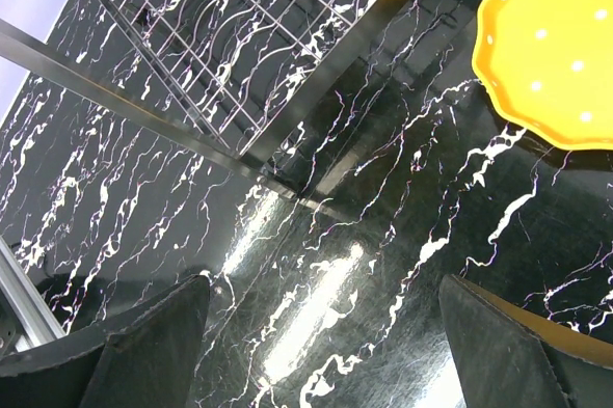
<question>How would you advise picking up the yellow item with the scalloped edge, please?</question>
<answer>Grip it gently by its rim and lift it slowly, keeping it level.</answer>
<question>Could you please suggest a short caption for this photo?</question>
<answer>Gripper above a glossy marbled surface</answer>
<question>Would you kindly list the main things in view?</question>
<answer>Metal wire rack, yellow scalloped item, marbled surface, dark gripper fingers</answer>
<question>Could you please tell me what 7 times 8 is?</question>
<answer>Seven times eight is 56.</answer>
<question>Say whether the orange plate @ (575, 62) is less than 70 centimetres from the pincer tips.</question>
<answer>Yes.</answer>
